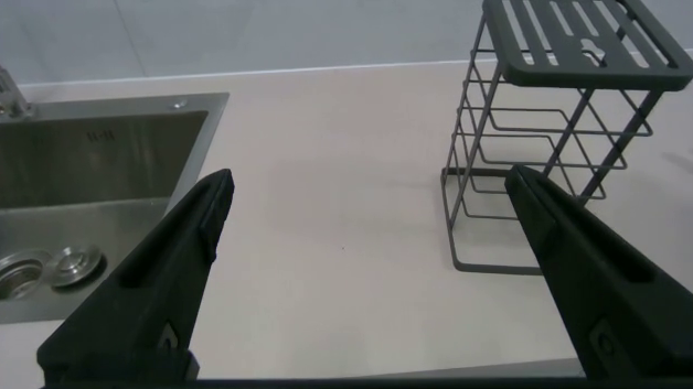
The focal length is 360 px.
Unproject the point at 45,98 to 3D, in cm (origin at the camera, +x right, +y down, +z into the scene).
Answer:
(-53.2, -17.0, 63.6)

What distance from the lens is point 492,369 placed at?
0.28 meters

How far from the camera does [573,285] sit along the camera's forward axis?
92 mm

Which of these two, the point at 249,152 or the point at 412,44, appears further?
the point at 412,44

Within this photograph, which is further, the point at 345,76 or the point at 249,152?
the point at 345,76

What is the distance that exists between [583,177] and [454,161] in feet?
0.51

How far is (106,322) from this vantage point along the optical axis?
6.9 centimetres

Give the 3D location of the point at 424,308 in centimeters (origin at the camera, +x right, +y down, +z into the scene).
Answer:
(6.9, 10.1, 31.6)

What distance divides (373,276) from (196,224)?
26.2 cm

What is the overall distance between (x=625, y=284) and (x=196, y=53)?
72.9 cm

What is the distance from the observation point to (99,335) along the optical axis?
0.07 metres

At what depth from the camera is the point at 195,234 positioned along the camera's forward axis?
9.7 centimetres

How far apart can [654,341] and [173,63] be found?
30.04 inches

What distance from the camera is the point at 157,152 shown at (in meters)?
0.61

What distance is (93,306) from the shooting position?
0.237 ft

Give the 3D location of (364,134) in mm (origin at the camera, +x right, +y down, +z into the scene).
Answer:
(26, -85, 520)

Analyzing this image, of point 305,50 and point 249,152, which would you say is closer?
point 249,152

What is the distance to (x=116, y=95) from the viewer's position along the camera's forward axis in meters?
0.64

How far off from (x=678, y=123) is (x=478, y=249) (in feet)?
1.40

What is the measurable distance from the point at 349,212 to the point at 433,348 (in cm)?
17.0

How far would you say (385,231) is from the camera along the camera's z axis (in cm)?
38.3
